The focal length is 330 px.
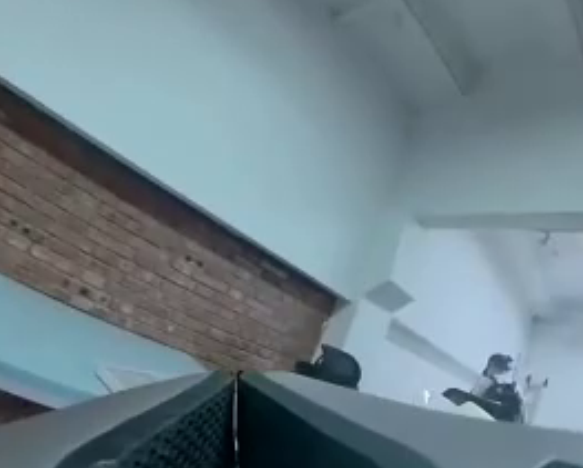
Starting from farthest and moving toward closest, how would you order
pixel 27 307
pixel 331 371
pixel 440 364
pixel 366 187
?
pixel 440 364, pixel 366 187, pixel 331 371, pixel 27 307

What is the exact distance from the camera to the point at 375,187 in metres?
2.388

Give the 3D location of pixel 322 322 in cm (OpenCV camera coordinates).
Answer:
(21.9, 60.5, 228.7)

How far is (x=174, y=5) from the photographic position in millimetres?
1351

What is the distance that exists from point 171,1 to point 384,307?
231.1 centimetres

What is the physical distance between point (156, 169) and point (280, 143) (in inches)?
28.80

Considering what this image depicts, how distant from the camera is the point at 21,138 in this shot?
1.070 m

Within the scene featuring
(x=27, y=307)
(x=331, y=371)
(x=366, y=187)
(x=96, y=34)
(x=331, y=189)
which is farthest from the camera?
(x=366, y=187)

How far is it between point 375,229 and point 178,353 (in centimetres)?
156.4

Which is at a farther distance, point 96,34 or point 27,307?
point 96,34

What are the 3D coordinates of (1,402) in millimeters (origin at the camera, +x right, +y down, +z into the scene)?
(-1200, 764, 1029)

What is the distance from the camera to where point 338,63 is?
6.939 feet

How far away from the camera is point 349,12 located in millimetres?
1978

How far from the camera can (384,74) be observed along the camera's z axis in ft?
8.118

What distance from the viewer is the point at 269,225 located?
178.0 cm

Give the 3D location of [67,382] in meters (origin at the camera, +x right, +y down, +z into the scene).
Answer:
(-0.466, 0.333, 0.591)

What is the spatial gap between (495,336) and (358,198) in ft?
11.330

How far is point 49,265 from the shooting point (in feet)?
3.880

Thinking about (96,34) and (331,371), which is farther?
(331,371)

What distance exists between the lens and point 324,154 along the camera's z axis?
2.037m

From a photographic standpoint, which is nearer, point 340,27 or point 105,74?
point 105,74

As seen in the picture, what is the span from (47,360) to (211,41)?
156.2 cm

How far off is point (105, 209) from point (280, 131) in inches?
39.94
